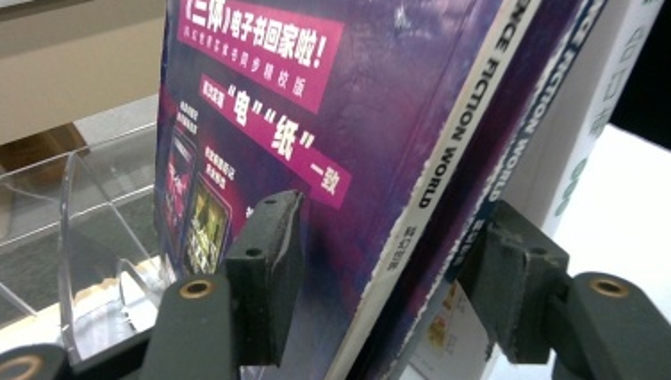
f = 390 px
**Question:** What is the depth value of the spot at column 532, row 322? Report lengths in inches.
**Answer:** about 2.8 inches

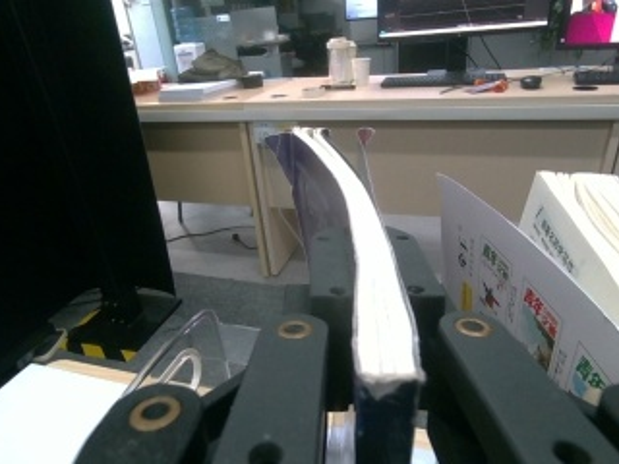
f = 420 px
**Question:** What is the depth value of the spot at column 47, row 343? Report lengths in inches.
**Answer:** about 57.6 inches

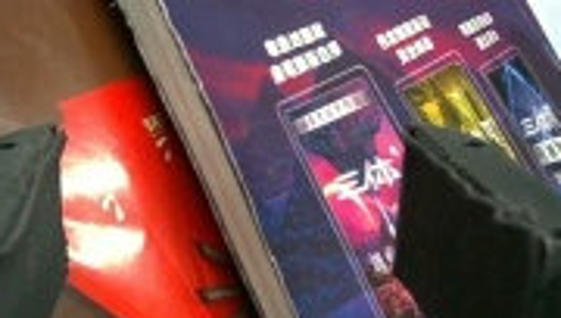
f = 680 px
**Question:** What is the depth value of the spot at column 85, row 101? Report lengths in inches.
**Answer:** about 5.8 inches

